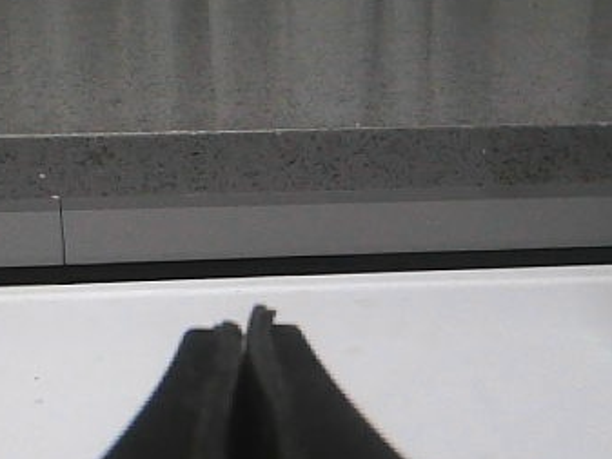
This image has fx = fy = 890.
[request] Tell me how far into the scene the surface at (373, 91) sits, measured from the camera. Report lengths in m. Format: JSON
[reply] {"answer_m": 0.580}
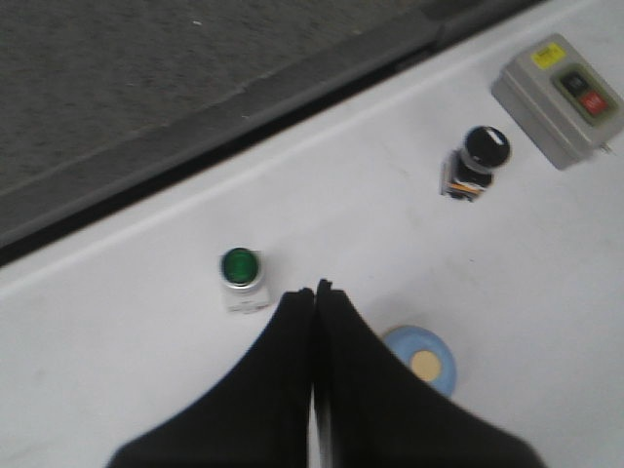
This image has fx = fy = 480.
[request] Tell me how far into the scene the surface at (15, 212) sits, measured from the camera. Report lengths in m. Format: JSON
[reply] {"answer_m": 0.297}
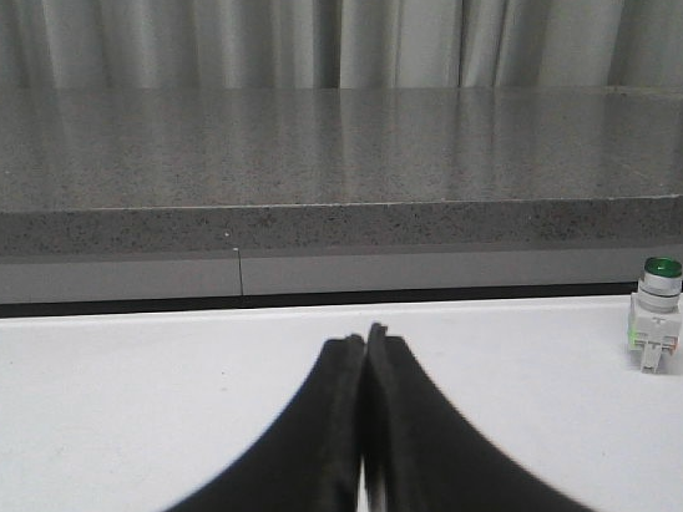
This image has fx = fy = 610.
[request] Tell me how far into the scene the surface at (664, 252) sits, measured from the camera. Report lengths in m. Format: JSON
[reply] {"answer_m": 0.545}
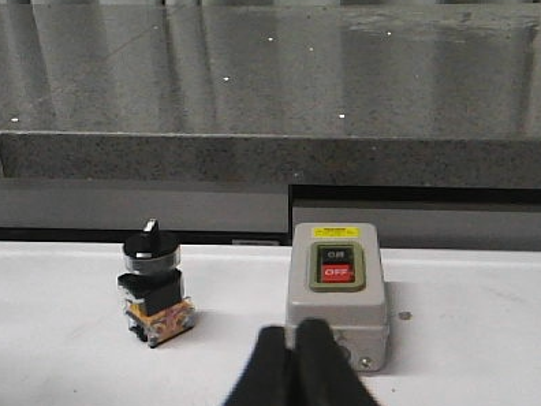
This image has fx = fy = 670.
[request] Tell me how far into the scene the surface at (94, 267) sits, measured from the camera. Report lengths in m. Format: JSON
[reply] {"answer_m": 0.522}
